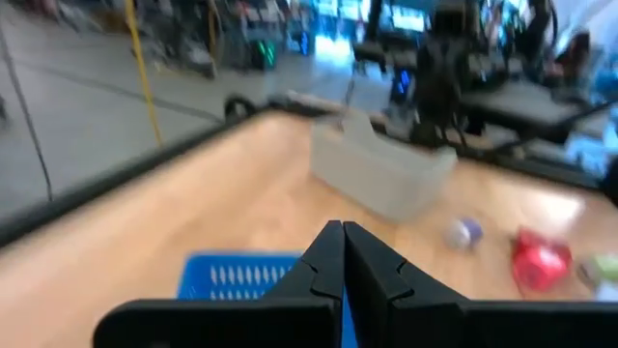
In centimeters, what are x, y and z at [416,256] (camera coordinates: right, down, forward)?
(12.7, 9.5, 37.5)

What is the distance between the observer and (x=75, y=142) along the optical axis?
2.228 m

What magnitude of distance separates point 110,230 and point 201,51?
4.373 m

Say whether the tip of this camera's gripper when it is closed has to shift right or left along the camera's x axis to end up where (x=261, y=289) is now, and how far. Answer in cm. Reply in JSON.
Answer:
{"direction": "left", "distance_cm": 5.3}

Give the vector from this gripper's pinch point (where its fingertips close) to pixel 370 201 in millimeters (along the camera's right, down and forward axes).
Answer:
(71, 14, 324)

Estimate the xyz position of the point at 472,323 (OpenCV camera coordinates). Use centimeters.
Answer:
(1.9, 1.7, 3.6)

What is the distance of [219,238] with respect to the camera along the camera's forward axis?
35.6 cm

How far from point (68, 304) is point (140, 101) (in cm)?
334.5

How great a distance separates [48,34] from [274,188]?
6670mm

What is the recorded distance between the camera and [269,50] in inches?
177.09

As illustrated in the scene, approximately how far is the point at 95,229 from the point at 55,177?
1.969m

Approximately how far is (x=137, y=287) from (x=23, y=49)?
554.9cm

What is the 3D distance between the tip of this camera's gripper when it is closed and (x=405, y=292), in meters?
0.050

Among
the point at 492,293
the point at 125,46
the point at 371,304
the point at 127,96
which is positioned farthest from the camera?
the point at 125,46

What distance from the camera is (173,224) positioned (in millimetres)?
364

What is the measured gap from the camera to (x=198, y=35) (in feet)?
13.502

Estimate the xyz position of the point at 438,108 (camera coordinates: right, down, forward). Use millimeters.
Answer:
(262, -141, 641)

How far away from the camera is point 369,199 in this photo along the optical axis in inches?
17.08

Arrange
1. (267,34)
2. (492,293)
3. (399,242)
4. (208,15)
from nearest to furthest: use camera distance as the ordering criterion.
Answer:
(492,293)
(399,242)
(208,15)
(267,34)

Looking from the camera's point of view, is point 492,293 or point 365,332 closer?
point 365,332

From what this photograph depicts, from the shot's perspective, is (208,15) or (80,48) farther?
(80,48)

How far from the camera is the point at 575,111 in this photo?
60.5 cm

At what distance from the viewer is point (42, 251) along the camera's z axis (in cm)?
30.4

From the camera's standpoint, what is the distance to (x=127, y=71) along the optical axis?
4002 millimetres

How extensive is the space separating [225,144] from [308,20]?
446.3 cm

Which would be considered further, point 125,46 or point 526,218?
point 125,46

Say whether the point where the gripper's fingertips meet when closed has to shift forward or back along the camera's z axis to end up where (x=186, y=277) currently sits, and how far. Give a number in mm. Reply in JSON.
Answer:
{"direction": "forward", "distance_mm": 120}
